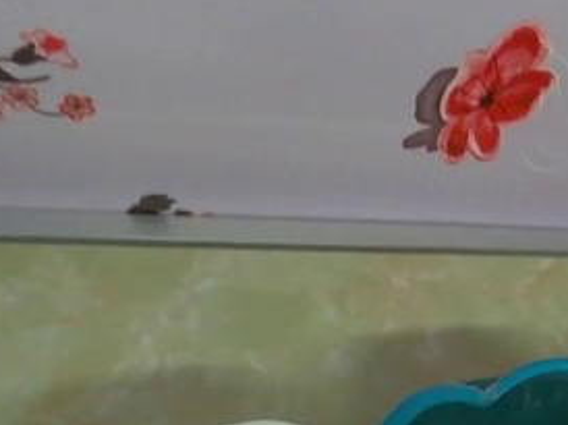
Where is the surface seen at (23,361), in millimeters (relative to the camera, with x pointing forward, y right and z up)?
(461, -145, -84)

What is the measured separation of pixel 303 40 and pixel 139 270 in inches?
6.94

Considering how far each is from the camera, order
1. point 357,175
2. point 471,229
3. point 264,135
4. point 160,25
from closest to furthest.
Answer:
point 160,25
point 264,135
point 357,175
point 471,229

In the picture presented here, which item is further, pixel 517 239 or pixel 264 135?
pixel 517 239

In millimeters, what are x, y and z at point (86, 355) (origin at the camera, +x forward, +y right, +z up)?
(472, -113, -82)

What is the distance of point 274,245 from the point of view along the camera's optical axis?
557mm

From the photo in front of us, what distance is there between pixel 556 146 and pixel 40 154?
347 mm

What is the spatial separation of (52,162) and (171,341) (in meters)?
0.135

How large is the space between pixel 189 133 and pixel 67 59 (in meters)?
0.090

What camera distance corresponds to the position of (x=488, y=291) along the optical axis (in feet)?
1.857

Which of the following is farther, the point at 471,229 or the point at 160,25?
the point at 471,229

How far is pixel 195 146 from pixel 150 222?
0.069 m

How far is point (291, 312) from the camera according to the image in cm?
52.0

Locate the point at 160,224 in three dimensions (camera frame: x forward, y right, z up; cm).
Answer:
(55.9, -8.3, -0.8)

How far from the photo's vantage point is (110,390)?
46.2 cm

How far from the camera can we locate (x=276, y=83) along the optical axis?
1.608 ft

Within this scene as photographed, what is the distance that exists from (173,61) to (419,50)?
145 mm

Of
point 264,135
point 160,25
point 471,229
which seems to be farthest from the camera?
point 471,229

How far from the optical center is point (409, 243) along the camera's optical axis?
59.0cm

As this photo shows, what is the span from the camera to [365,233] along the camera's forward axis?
587mm

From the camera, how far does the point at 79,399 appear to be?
1.494ft

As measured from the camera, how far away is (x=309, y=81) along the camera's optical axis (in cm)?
49.2

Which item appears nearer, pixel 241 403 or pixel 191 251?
pixel 241 403
